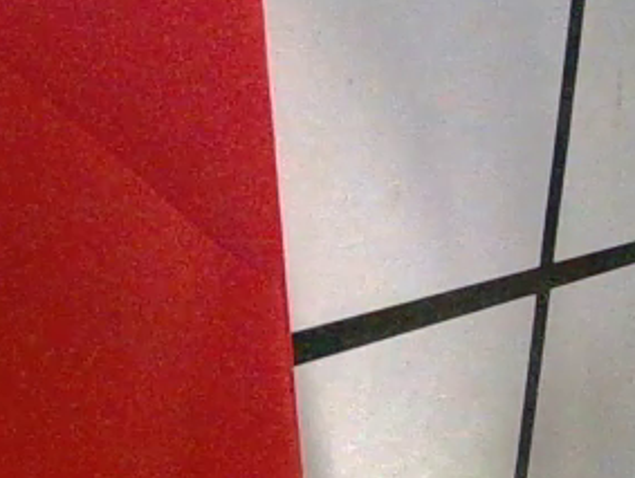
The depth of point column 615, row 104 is 0.142 m.
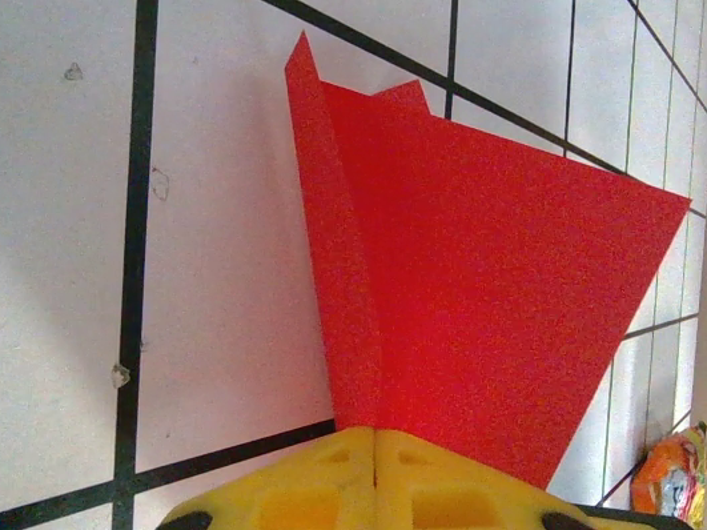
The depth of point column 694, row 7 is 0.435 m.
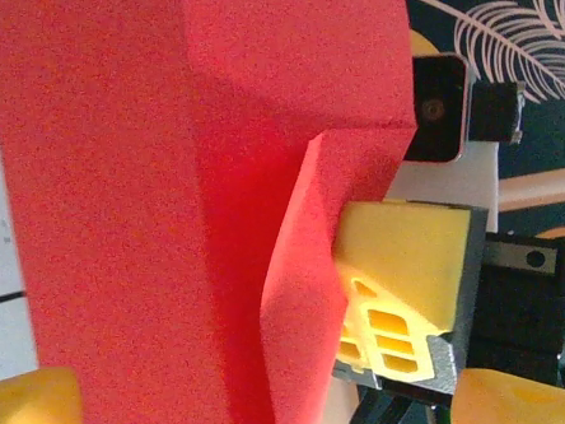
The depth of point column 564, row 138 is 0.668 m.
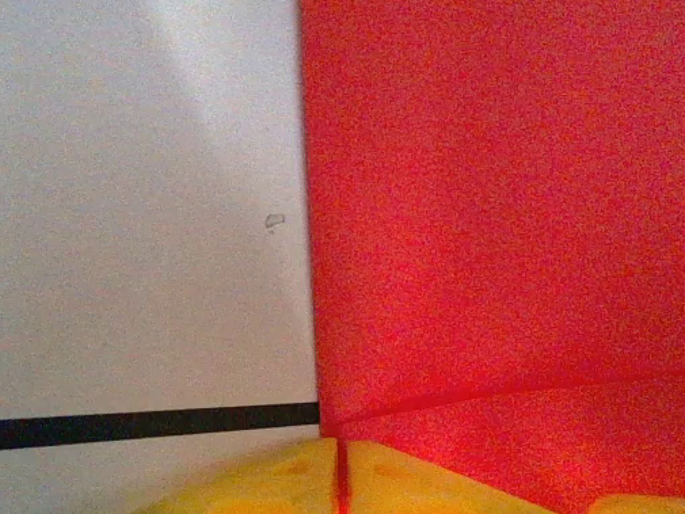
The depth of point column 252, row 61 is 0.078 m.
